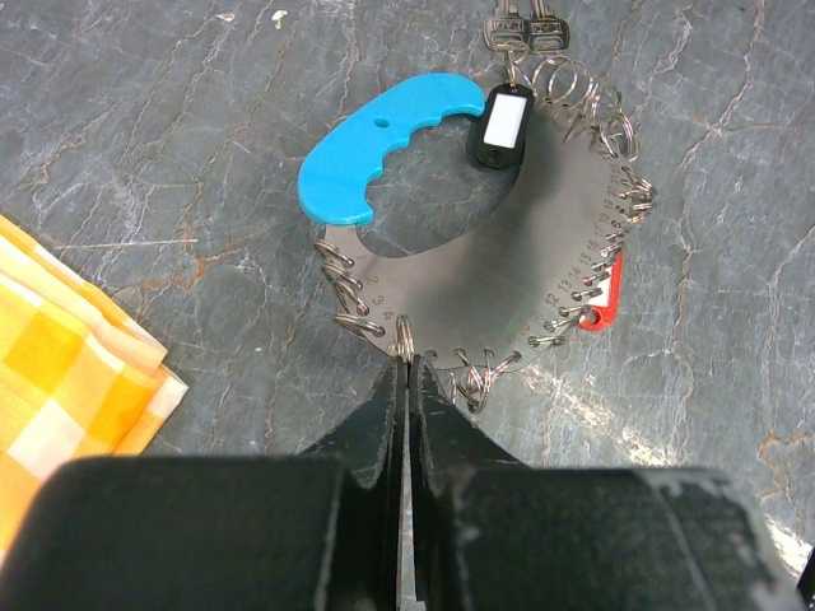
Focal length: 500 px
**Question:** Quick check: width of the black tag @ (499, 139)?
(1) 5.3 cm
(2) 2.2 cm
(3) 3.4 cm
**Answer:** (2) 2.2 cm

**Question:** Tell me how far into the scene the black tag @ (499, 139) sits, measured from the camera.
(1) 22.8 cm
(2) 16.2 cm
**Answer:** (1) 22.8 cm

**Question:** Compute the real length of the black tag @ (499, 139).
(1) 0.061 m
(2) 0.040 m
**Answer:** (2) 0.040 m

